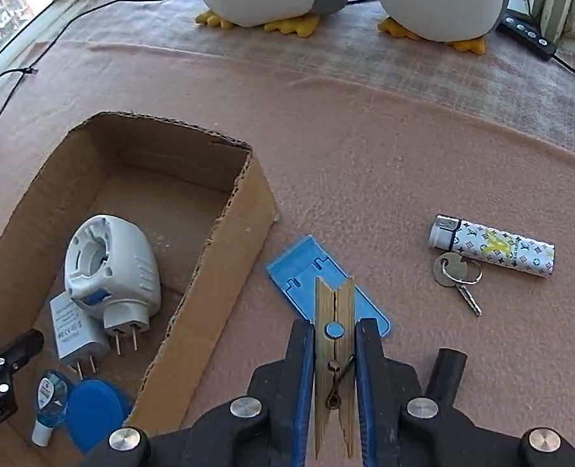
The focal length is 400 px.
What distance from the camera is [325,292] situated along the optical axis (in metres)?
0.12

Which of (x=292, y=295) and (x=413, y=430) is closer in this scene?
(x=413, y=430)

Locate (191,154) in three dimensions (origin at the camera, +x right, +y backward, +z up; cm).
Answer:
(-6.5, -25.9, 5.2)

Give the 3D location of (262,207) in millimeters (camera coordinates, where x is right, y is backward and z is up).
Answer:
(-15, -236, 15)

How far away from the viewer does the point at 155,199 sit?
290mm

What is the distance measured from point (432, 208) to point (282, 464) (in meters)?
0.21

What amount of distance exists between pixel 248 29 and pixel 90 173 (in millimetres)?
226

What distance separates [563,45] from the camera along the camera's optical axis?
29.7cm

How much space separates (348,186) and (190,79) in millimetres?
204

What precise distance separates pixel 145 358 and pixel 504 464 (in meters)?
0.22

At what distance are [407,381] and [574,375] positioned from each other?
6.67 inches

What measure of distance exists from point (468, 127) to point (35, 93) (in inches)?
20.57

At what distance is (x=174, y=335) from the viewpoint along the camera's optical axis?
0.18 m

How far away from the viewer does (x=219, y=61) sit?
0.36 meters

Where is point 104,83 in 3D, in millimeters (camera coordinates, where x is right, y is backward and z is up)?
(-212, -395, 167)

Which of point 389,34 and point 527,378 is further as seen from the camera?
point 389,34

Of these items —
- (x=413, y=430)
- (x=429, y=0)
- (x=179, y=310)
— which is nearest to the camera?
(x=413, y=430)

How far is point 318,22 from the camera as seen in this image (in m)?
0.37

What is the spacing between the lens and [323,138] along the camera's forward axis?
0.954ft

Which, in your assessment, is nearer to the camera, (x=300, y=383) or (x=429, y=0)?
(x=300, y=383)

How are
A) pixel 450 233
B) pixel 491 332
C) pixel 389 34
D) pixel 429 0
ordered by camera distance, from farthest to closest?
pixel 389 34 > pixel 429 0 > pixel 450 233 > pixel 491 332

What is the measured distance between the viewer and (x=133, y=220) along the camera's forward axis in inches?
11.19

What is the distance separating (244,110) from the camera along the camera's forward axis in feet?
1.06
